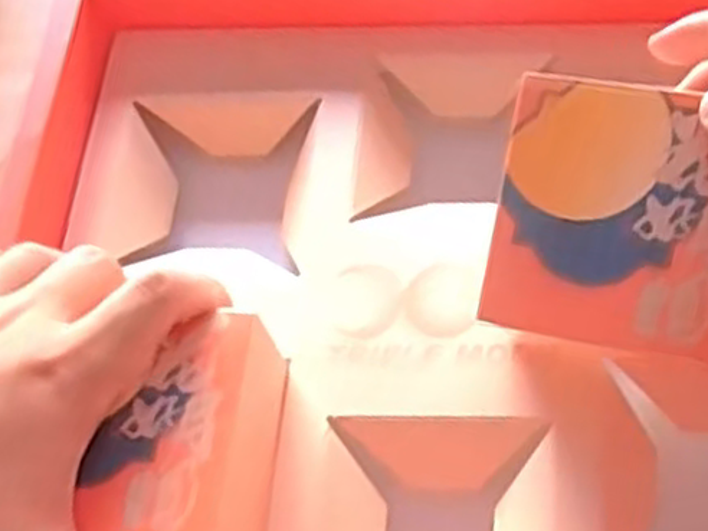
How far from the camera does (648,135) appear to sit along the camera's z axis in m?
0.319

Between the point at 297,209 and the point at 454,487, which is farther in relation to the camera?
the point at 297,209

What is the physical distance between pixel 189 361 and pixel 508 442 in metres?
0.120

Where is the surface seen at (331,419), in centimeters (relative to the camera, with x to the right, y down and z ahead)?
(-0.7, 6.0, 38.7)

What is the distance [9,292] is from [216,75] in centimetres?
16.8

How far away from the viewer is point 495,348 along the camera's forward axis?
1.255 ft

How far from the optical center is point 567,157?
0.329 m

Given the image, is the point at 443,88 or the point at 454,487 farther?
the point at 443,88

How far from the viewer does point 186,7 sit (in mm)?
485

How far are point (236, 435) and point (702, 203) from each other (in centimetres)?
17.2

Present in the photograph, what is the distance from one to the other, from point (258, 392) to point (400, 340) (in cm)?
6.7

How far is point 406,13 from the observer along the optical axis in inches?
18.68

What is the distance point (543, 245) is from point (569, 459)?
0.083 metres

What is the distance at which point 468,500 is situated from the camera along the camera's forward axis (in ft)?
1.211

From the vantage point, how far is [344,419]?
38.6 centimetres

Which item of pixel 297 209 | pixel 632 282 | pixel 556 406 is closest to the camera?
pixel 632 282

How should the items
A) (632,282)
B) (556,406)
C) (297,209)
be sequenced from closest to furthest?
(632,282) < (556,406) < (297,209)

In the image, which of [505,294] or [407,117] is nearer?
[505,294]

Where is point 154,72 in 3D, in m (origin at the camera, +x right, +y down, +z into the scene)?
(-0.089, -0.088, 0.483)

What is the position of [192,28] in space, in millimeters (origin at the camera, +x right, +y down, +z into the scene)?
(-72, -109, 485)

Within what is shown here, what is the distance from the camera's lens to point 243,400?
0.345 m

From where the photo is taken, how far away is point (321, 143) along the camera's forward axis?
0.450m

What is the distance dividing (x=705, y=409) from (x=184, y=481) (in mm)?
193
